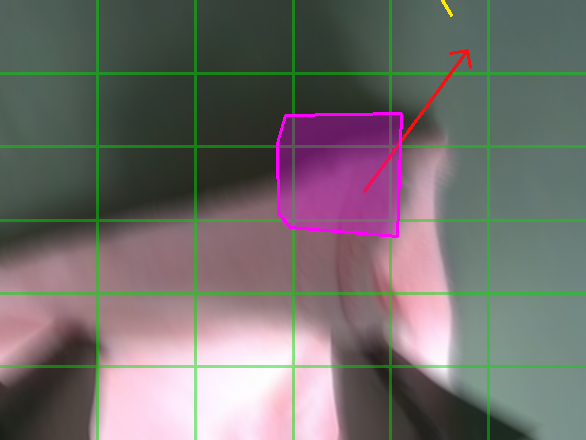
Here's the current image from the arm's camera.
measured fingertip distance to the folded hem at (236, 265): 0.03 meters
